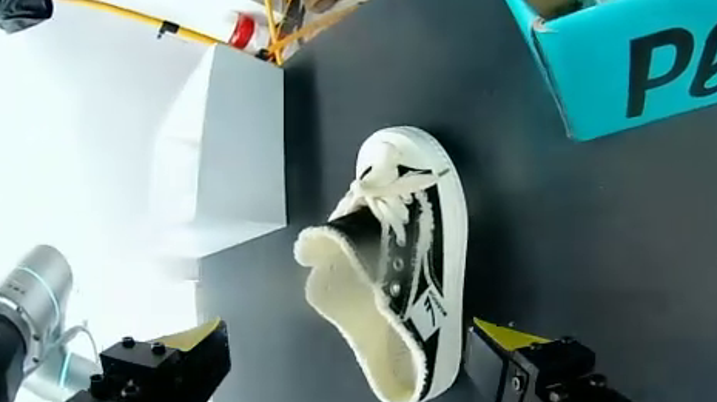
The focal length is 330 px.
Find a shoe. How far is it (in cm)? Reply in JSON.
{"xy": [395, 253], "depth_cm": 22.7}
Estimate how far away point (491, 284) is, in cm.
25.4
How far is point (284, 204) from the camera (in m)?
0.479
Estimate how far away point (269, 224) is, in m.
0.455
